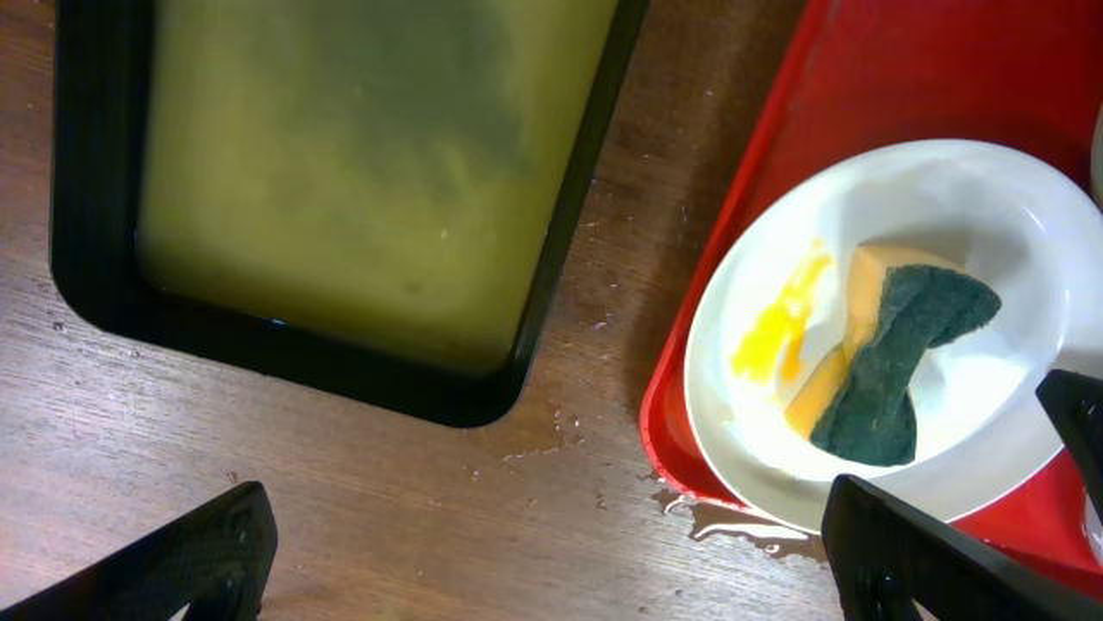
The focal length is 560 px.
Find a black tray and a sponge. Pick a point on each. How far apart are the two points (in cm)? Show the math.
Black tray: at (105, 28), depth ≈ 19.8 cm
Sponge: at (933, 302), depth ≈ 22.1 cm
Gap across the image ≈ 32.6 cm
Depth gap = 22.1 - 19.8 = 2.3 cm
Straight-line distance = sqrt(gap across the image^2 + depth gap^2) = sqrt(32.6^2 + 2.3^2) = 32.7 cm
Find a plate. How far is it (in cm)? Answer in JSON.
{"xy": [959, 199], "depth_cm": 23.8}
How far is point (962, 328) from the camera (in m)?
0.223
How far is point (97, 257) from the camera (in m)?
0.223
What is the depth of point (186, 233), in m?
0.245
